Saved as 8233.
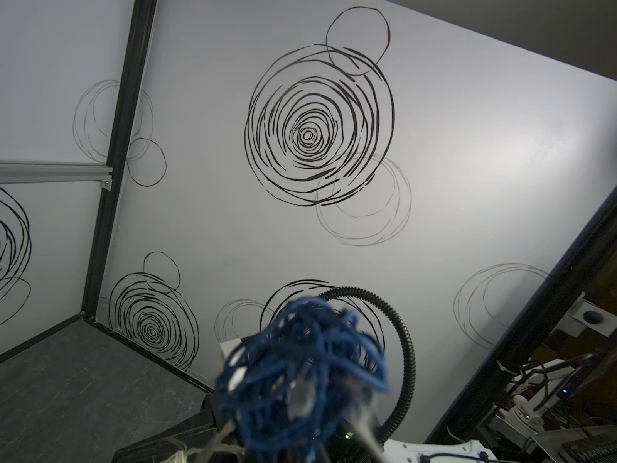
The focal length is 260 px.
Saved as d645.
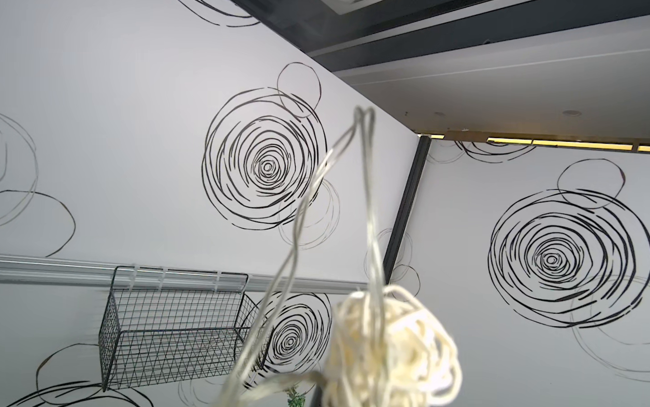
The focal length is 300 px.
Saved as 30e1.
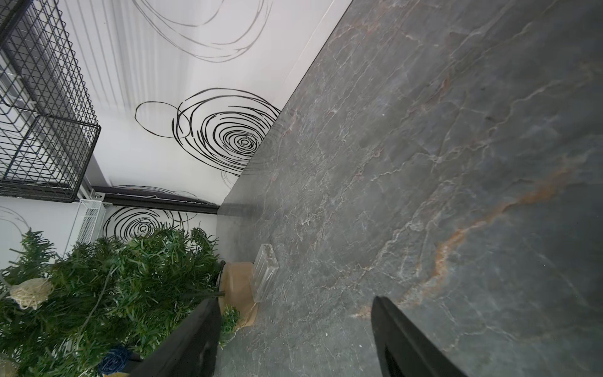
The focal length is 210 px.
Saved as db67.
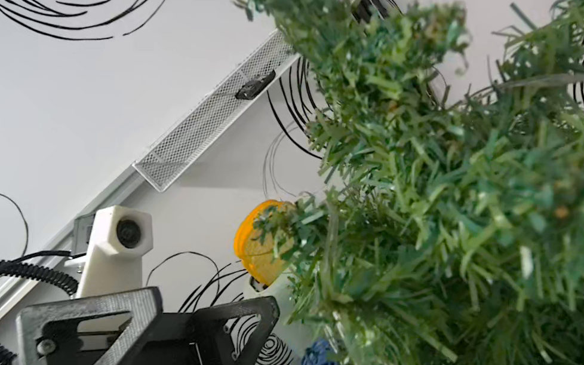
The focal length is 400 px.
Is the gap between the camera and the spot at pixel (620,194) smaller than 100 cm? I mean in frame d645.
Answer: yes
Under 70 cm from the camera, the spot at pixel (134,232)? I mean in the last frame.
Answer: yes
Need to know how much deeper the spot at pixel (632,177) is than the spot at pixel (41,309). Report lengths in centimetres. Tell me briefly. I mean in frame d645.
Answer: 9.8 cm.
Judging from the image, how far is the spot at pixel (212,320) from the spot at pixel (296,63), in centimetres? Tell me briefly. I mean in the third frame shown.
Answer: Around 39.0 cm.
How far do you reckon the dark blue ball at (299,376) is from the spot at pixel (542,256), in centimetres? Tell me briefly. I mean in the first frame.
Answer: Close to 67.4 cm.
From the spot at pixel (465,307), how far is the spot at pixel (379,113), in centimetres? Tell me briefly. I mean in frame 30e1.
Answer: Roughly 15.5 cm.
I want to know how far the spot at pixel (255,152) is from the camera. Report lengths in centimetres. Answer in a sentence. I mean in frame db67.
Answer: The camera is 74.5 cm from the spot at pixel (255,152).
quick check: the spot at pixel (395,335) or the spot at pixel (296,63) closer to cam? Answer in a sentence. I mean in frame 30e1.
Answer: I'd say the spot at pixel (395,335).
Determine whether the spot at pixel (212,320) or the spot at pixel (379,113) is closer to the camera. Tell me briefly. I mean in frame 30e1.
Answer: Looks like the spot at pixel (212,320).
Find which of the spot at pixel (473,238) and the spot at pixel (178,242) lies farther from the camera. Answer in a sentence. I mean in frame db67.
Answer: The spot at pixel (178,242) sits farther back.
